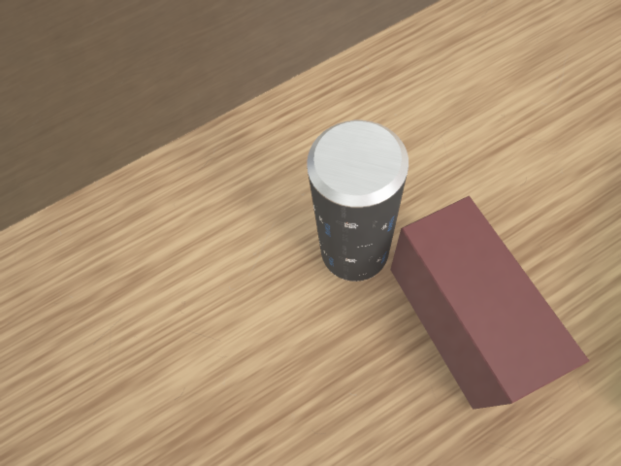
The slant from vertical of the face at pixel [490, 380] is 1°.
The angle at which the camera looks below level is 66°.
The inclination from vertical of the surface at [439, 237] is 90°.
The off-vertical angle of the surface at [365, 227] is 0°.
